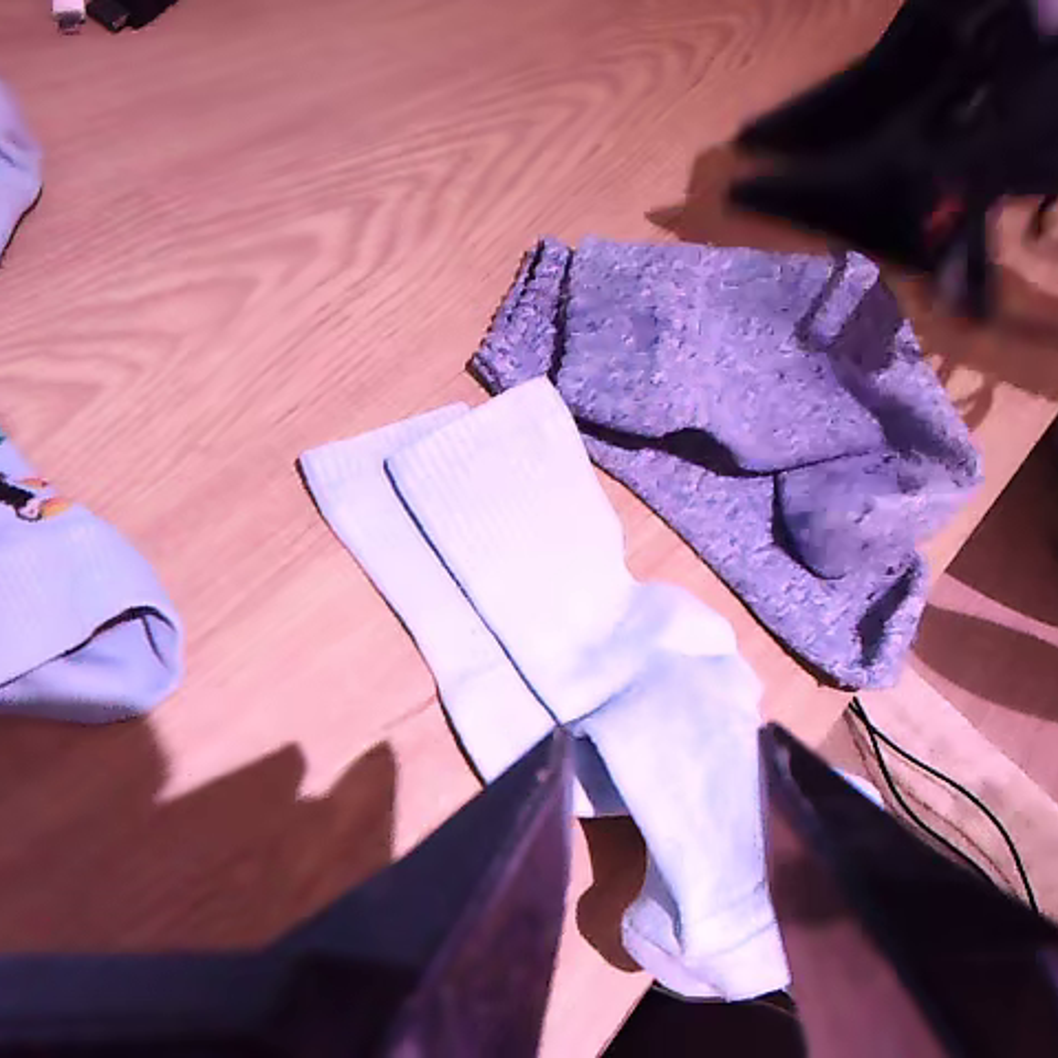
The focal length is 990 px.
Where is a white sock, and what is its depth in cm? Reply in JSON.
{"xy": [631, 662], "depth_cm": 35.0}
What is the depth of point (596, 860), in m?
0.332
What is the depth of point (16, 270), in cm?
34.5
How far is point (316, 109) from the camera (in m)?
0.431
